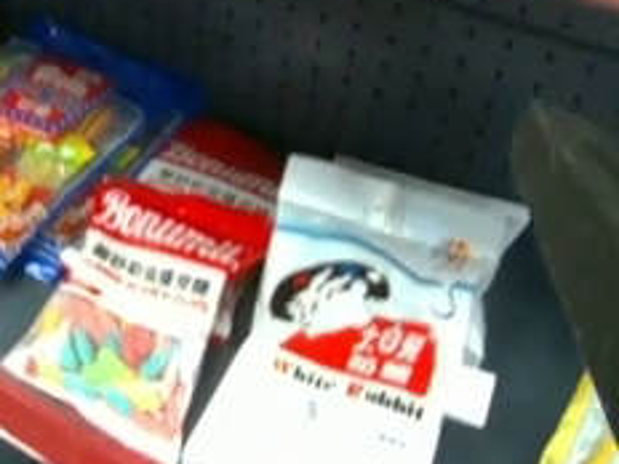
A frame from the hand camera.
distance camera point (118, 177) Roughly 0.628 m from the viewpoint.
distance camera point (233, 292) Roughly 0.574 m from the viewpoint.
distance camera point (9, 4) Roughly 0.757 m from the viewpoint.
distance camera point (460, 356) Roughly 0.565 m from the viewpoint.
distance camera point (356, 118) Roughly 0.688 m from the viewpoint.
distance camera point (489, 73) Roughly 0.617 m from the viewpoint.
